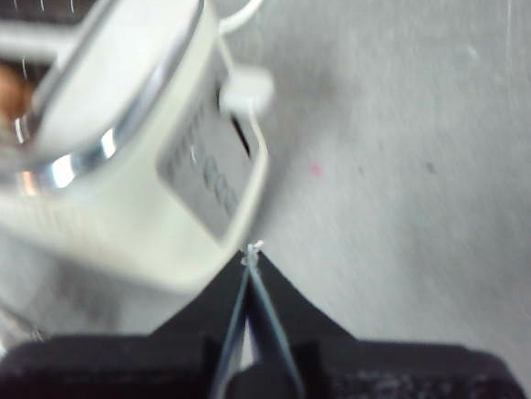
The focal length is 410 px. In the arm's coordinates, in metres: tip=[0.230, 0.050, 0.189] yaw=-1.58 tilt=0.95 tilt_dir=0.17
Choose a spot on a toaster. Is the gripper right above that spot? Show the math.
Toaster: at (128, 168)
Going straight down, the gripper lands at: (318, 354)
Gap right in the picture ≈ -0.067 m
Gap up in the picture ≈ 0.055 m
Picture right, in the arm's axes = (cos(yaw), sin(yaw)) = (cos(-1.58), sin(-1.58)) = (-0.009, -1.000)
Picture up, in the arm's axes = (-sin(yaw), cos(yaw)) = (1.000, -0.009)
Move = gap right * picture right + gap up * picture up = -0.067 * (-0.009, -1.000) + 0.055 * (1.000, -0.009) = (0.056, 0.067) m
Goal = tip + move = (0.230, 0.050) + (0.056, 0.067) = (0.286, 0.117) m
Distance to move = sqrt(0.056^2 + 0.067^2) = 0.087 m
Lined up (within 0.02 m)? 0.087 >= 0.02, so no
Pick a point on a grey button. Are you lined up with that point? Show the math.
Grey button: at (211, 173)
Going straight down, the gripper lands at: (318, 354)
Gap right in the picture ≈ -0.048 m
Gap up in the picture ≈ 0.087 m
Picture right, in the arm's axes = (cos(yaw), sin(yaw)) = (cos(-1.58), sin(-1.58)) = (-0.009, -1.000)
Picture up, in the arm's axes = (-sin(yaw), cos(yaw)) = (1.000, -0.009)
Move = gap right * picture right + gap up * picture up = -0.048 * (-0.009, -1.000) + 0.087 * (1.000, -0.009) = (0.087, 0.047) m
Goal = tip + move = (0.230, 0.050) + (0.087, 0.047) = (0.317, 0.097) m
Distance to move = sqrt(0.087^2 + 0.047^2) = 0.099 m
Lined up (within 0.02 m)? 0.099 >= 0.02, so no
